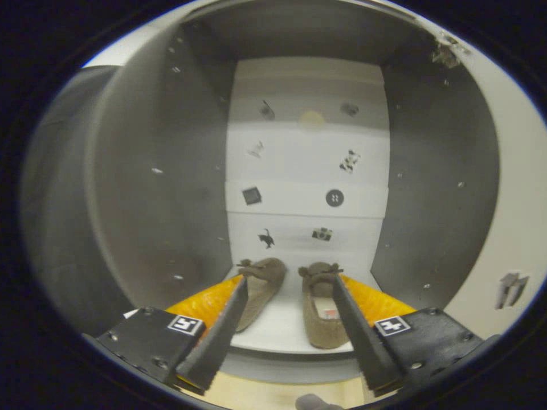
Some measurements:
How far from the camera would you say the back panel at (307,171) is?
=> ~363 mm
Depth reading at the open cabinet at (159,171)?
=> ~189 mm
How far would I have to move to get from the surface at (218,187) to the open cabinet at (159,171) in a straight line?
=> ~170 mm
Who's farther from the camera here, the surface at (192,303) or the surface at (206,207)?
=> the surface at (206,207)
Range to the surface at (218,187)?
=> ~357 mm
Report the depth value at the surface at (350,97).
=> ~317 mm
